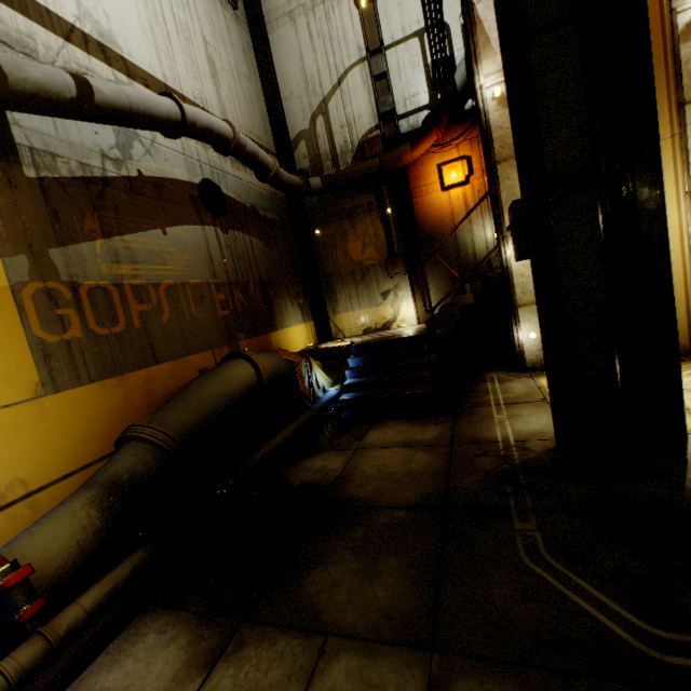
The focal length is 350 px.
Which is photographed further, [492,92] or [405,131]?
[405,131]

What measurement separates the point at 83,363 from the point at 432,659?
5209 millimetres

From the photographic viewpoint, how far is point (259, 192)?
979 centimetres

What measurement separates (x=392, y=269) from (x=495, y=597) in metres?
9.08

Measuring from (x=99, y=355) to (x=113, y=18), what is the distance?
19.9 ft

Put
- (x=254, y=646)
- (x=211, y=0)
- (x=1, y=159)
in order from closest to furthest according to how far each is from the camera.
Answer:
(x=254, y=646) → (x=1, y=159) → (x=211, y=0)

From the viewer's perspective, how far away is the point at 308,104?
10711mm

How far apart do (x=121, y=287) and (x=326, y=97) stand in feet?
28.9

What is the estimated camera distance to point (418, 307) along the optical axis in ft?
35.1

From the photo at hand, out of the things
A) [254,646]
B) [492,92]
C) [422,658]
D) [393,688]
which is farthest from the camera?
[492,92]

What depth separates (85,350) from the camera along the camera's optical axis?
483 centimetres

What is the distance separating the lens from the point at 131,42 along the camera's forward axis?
638 centimetres

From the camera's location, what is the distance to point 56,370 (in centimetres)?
446

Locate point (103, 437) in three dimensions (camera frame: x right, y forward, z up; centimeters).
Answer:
(-341, 487, -130)

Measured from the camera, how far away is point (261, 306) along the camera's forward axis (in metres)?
9.02

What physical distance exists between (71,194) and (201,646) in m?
5.79

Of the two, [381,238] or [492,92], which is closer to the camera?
[492,92]

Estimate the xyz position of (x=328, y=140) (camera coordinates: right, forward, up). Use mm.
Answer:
(-519, 10711, 6343)

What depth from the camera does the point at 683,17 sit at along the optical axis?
5.86m

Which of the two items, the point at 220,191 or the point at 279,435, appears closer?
the point at 279,435

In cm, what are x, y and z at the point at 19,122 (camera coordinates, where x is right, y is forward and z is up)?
(-424, 450, 291)

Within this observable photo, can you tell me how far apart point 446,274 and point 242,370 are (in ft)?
22.7

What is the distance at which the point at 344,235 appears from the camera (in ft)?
36.4
